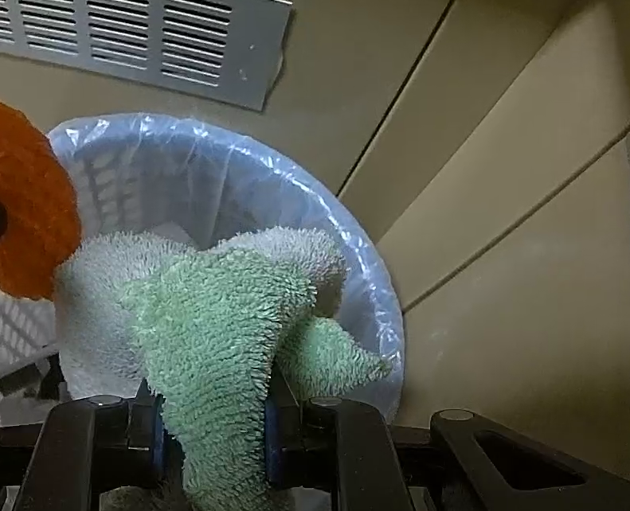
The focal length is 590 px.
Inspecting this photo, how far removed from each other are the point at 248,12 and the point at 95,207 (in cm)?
16.3

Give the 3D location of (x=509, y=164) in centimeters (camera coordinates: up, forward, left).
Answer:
(3.8, 24.5, -8.4)

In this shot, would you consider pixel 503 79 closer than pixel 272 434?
No

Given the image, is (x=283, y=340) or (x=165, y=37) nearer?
(x=283, y=340)

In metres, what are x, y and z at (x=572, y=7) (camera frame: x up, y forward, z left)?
(0.095, 0.206, -0.106)

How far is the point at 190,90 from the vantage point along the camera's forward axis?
0.292 meters

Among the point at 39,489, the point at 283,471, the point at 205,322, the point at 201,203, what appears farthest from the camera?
the point at 201,203

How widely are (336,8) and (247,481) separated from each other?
0.633ft

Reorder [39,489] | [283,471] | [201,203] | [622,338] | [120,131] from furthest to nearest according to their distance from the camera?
[201,203] > [120,131] > [622,338] > [283,471] > [39,489]

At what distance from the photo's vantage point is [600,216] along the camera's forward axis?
0.171m

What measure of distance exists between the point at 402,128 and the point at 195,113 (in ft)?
0.363

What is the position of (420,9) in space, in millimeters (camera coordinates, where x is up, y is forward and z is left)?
(98, 225, -46)

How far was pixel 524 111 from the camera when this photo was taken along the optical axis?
238 mm

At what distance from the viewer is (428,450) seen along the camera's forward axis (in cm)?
9.1

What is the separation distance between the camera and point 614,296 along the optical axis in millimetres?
155

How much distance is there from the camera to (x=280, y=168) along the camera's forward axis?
12.56 inches

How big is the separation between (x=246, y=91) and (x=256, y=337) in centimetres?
19.4

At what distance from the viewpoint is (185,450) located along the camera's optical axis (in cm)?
10.1

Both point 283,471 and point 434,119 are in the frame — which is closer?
point 283,471

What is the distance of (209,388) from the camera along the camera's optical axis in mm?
110

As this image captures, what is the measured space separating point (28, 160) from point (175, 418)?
0.118 m

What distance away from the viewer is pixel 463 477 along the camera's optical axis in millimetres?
76

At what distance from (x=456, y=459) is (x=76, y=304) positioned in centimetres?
11.3
